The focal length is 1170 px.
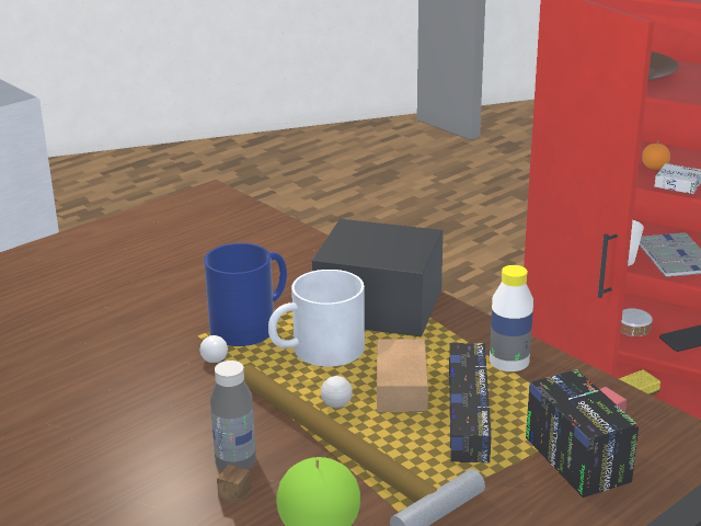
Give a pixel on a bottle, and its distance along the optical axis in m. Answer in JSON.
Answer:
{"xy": [512, 321], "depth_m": 1.392}

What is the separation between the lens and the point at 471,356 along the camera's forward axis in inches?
54.63

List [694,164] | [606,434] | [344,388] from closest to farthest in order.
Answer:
[606,434], [344,388], [694,164]

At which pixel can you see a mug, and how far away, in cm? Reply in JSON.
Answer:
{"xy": [324, 322], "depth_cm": 141.3}

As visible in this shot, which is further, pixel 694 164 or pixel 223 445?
pixel 694 164

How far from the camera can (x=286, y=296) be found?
5.249 ft

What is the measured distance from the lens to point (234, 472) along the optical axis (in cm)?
122.0

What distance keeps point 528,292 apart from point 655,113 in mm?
1541

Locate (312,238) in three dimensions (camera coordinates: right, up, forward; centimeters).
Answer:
(-5.6, 3.7, 175.6)

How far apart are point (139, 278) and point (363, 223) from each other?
12.91 inches

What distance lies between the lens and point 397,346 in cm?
141.0

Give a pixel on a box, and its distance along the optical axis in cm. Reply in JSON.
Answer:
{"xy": [389, 271], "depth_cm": 146.7}

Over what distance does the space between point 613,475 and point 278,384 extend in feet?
1.30

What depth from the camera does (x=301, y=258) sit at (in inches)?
66.91

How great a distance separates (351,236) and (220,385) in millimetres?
392

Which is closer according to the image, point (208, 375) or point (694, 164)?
point (208, 375)

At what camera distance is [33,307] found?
1583mm

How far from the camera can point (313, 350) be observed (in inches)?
56.49

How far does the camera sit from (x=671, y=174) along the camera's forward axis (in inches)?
101.74

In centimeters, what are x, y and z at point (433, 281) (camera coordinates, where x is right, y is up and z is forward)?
(10.8, -2.4, 153.4)
